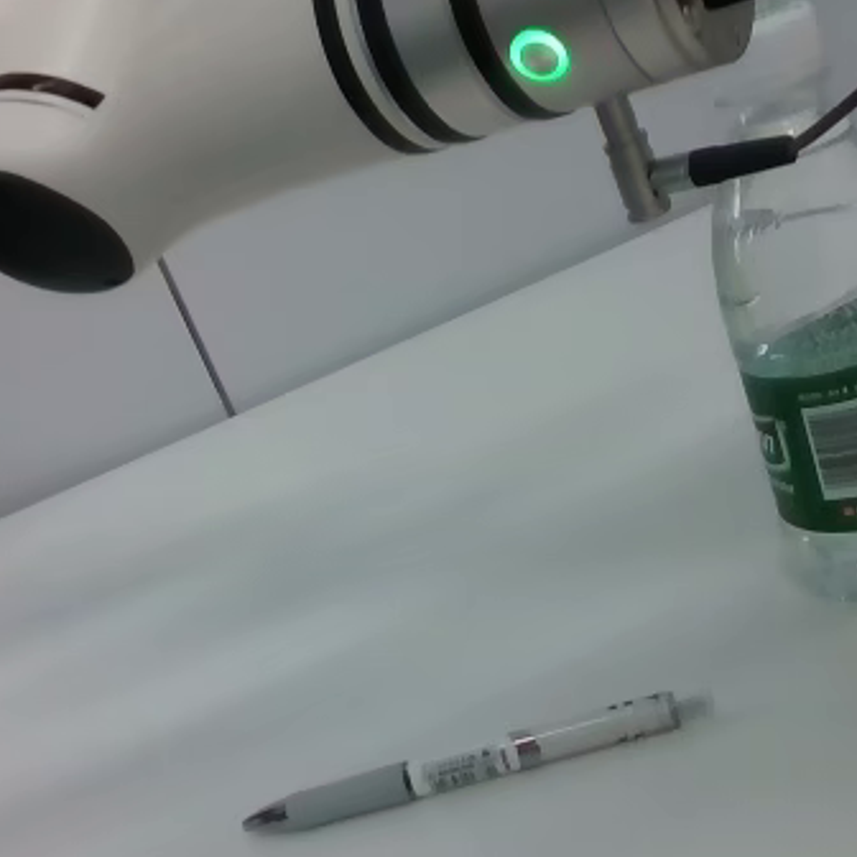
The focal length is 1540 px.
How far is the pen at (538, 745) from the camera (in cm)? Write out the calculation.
Physical span ≈ 14.9 cm
Opposite edges: (243, 827), (708, 699)
Span in the image = √((708 − 243)² + (827 − 699)²) = 482 px
Depth = focal length × physical span / span in the image = 1540 × 14.9 / 482 = 47.6 cm
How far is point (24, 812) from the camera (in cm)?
54.1
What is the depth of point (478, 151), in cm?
90.0
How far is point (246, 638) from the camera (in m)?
0.612
